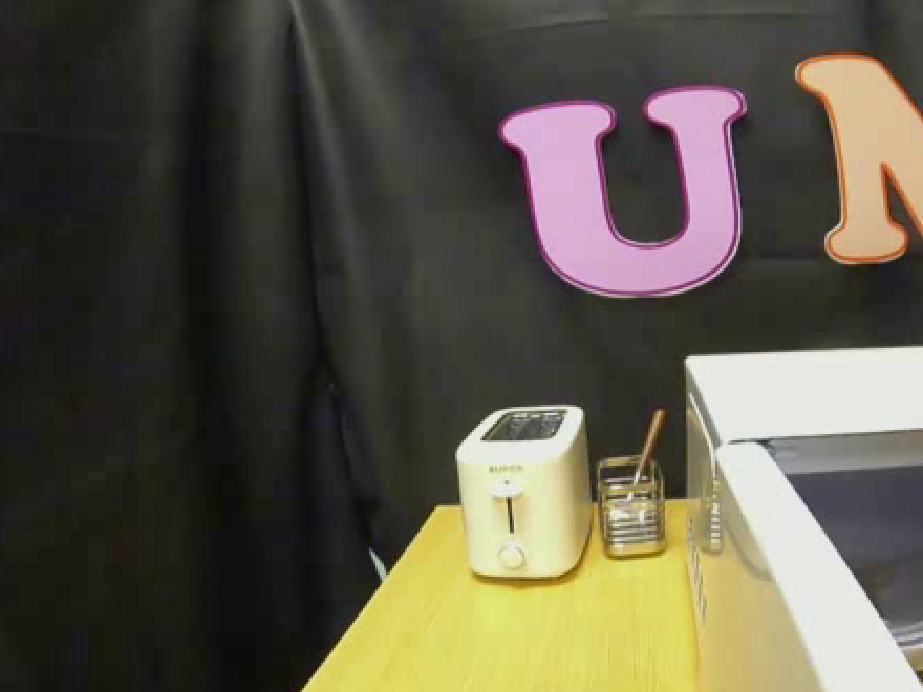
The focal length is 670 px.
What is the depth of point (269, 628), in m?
0.873
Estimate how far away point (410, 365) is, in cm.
95.8
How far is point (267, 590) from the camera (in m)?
0.871
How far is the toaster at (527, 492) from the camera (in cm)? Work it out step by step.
Actual span ≈ 13.1 cm
Opposite edges: (462, 498), (587, 488)
Apparent span = sqrt((587 - 462)^2 + (498 - 488)^2) = 125 px
Depth = focal length * actual span / apparent span = 670 * 13.1 / 125 = 70.2 cm
